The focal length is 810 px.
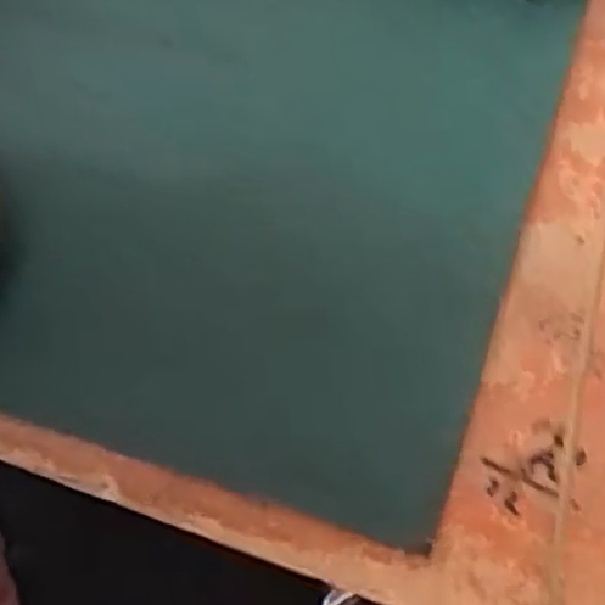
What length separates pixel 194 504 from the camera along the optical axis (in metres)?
0.261

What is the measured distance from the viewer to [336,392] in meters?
0.274

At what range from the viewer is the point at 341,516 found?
0.252 m

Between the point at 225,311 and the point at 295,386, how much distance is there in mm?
39

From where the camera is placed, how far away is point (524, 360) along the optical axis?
259mm

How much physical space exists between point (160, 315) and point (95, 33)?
14.1 centimetres

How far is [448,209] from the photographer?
0.285 m

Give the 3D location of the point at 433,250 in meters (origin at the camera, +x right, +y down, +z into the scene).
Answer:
(0.047, -0.019, 0.282)

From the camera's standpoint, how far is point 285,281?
29.3 centimetres

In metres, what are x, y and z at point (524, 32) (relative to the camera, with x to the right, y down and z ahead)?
(0.086, -0.106, 0.306)

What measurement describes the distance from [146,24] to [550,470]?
0.819 feet

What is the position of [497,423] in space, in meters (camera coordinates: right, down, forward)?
(0.062, 0.038, 0.253)

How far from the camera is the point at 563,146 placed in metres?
0.293

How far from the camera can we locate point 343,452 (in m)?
0.263

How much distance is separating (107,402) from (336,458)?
0.263 ft

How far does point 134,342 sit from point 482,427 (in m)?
0.124

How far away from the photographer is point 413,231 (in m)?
0.287
